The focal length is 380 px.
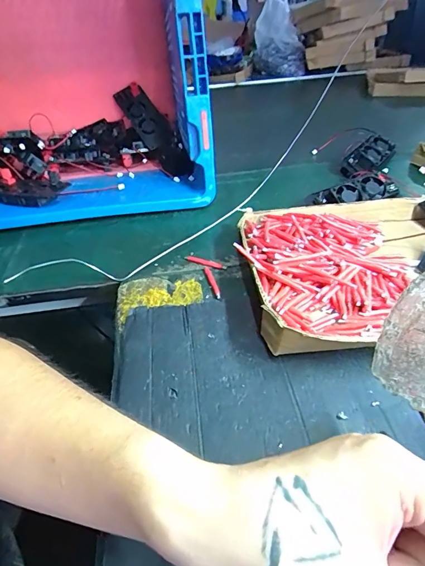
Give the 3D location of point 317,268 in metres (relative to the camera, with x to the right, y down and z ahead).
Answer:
(0.109, -0.015, 0.397)

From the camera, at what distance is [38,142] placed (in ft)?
2.28

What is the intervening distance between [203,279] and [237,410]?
0.18 m

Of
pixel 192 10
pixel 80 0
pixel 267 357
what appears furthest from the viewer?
pixel 80 0

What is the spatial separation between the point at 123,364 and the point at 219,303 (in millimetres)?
117

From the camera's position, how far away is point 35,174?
642mm

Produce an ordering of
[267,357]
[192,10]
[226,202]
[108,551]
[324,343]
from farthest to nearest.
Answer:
[226,202], [192,10], [267,357], [324,343], [108,551]

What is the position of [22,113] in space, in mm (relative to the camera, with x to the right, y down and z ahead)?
(-366, -326, 733)

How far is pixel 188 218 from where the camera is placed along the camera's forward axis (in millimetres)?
583

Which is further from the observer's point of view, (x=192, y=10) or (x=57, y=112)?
(x=57, y=112)

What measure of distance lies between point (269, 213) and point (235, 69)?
1.17m

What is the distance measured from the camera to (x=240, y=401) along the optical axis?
1.037 ft

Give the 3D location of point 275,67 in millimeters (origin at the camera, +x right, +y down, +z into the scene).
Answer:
(240, -818, 1441)

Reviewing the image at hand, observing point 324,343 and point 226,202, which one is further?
point 226,202

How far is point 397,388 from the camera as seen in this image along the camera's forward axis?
0.853 ft

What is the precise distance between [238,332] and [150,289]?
123mm

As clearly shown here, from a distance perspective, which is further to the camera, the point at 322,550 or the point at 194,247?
the point at 194,247

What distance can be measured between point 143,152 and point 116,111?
115mm

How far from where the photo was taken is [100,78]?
0.73 meters

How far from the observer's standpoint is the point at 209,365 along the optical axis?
34.5 centimetres

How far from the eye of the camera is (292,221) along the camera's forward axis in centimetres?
46.4

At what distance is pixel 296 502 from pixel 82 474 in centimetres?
10.9

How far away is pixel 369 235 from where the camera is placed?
1.553 feet
